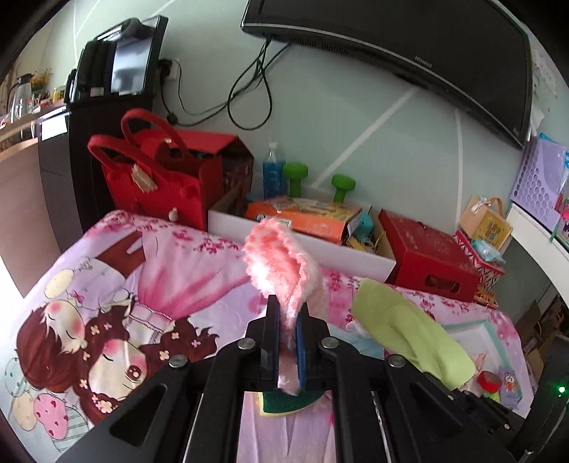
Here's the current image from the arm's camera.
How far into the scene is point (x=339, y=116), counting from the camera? 544 mm.
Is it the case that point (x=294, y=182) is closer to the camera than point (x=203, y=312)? No.
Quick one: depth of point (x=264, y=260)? 136 mm.
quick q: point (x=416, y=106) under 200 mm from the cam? No.
